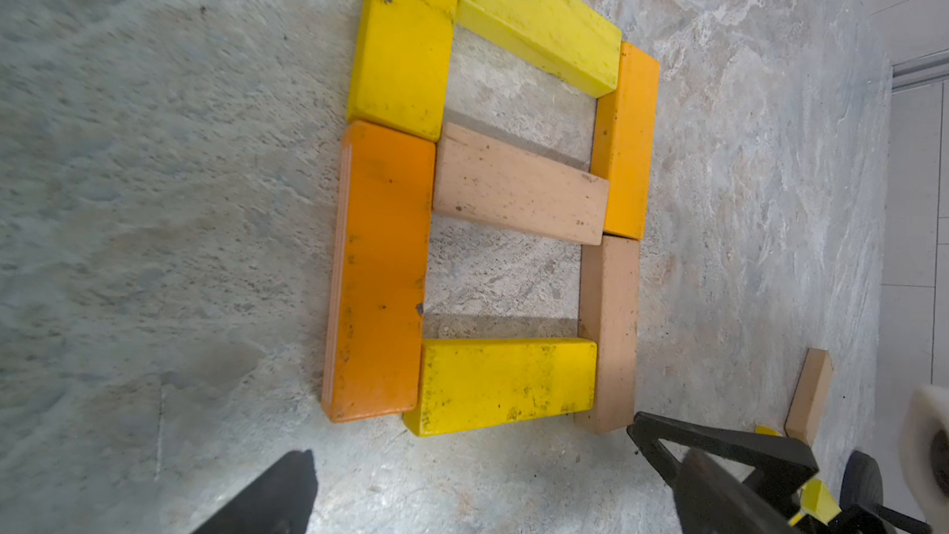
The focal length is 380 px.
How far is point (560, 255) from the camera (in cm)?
18.4
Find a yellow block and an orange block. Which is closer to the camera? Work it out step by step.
Yellow block: at (515, 6), depth ~ 15.1 cm
Orange block: at (387, 162), depth ~ 12.3 cm
Comparison: 12.3 < 15.1
Closer: orange block
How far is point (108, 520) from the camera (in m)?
0.094
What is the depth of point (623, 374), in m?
0.191
